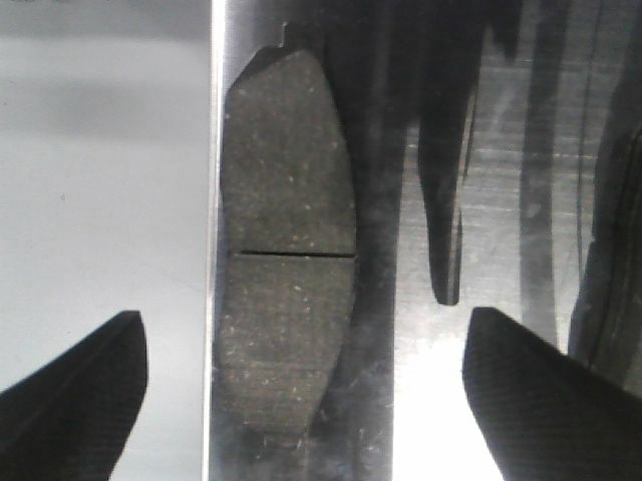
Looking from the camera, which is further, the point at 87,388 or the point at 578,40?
the point at 578,40

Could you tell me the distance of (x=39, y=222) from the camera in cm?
87.9

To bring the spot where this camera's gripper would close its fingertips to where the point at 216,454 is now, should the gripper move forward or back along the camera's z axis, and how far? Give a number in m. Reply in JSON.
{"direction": "forward", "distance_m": 0.033}

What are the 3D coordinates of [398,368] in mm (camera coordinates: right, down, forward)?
(28, 45, 151)

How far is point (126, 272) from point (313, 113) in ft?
2.73

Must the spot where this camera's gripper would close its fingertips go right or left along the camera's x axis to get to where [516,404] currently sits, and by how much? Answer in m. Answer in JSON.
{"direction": "right", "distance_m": 0.040}

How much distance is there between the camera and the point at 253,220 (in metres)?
0.13

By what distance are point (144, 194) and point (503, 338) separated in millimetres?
843

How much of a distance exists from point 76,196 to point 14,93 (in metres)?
0.20

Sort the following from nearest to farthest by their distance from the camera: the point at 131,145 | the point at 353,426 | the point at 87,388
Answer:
the point at 87,388 → the point at 353,426 → the point at 131,145

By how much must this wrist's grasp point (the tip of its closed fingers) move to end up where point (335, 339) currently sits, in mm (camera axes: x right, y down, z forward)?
(7, 3, 15)

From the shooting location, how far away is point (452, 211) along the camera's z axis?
14.2 centimetres

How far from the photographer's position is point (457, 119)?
0.14m

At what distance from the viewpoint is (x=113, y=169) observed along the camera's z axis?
870 mm

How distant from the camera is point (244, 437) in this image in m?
0.15

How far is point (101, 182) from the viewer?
2.862 feet

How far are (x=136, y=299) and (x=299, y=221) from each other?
18.80 inches

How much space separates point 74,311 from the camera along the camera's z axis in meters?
0.89

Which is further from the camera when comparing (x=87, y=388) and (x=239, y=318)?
(x=239, y=318)

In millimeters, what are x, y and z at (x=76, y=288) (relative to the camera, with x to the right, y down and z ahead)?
(-409, 123, 885)

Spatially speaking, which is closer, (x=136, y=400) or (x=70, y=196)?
(x=136, y=400)

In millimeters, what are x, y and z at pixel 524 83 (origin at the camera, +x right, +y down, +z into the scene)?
(64, -40, 147)

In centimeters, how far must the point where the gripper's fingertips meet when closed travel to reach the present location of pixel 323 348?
1.7

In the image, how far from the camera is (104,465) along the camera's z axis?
96mm

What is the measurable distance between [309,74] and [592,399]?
0.299ft

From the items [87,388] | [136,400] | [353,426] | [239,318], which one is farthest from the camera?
[353,426]

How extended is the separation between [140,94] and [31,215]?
0.29m
